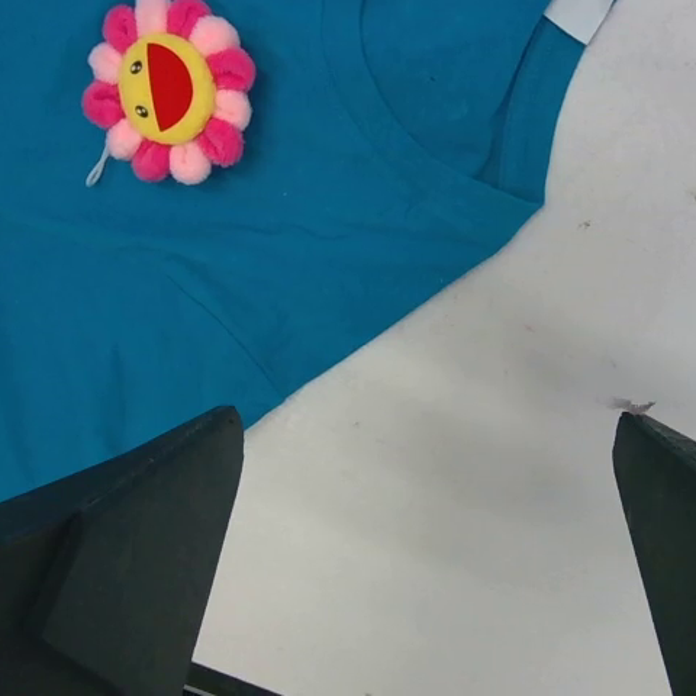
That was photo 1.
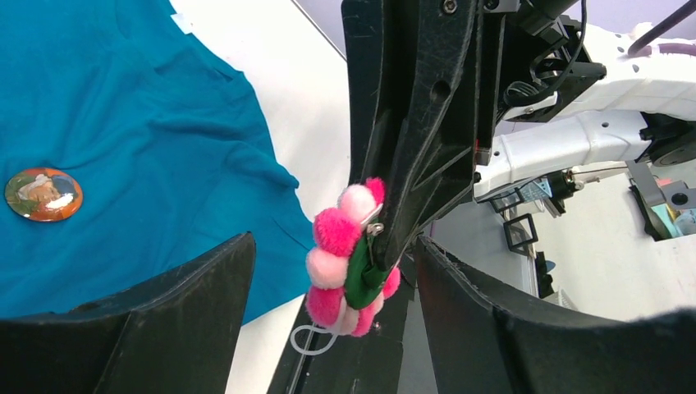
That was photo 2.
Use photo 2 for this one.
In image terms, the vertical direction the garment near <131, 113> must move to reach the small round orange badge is down.
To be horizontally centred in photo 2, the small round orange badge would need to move right.
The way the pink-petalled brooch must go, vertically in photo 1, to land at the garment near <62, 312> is down.
